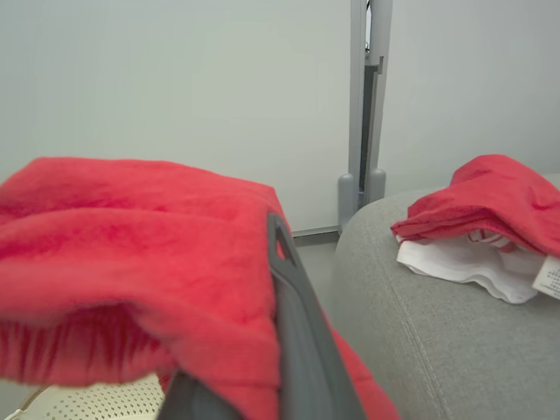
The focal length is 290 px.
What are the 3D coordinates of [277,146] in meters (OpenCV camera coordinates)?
(-0.008, -0.150, 0.675)

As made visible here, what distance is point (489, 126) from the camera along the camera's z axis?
2.249 ft

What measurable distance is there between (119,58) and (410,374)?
0.69m

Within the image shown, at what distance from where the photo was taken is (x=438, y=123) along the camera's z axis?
67.6 centimetres

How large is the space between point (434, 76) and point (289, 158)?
0.36 metres

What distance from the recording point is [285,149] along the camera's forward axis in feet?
2.24

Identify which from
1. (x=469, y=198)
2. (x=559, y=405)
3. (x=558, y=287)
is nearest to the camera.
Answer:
(x=559, y=405)

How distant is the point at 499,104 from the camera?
655 millimetres

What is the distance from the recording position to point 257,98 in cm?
60.9

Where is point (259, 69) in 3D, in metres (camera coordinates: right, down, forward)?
(-0.042, -0.288, 0.577)

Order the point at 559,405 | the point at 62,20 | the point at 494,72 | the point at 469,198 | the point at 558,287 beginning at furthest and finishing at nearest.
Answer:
the point at 494,72, the point at 62,20, the point at 469,198, the point at 558,287, the point at 559,405

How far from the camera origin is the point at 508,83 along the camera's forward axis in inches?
24.75

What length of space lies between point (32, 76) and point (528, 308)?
0.86 metres

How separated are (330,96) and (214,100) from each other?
0.25 m

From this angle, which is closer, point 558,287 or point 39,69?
point 558,287

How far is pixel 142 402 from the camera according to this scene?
0.47m

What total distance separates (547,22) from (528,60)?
0.07m

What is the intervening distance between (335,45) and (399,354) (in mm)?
551

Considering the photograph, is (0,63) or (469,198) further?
(0,63)

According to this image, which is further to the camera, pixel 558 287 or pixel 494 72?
pixel 494 72

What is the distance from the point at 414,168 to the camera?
74.4 centimetres

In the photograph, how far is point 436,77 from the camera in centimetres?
61.3

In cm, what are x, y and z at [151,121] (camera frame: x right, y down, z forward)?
(-28.6, -19.6, 61.3)
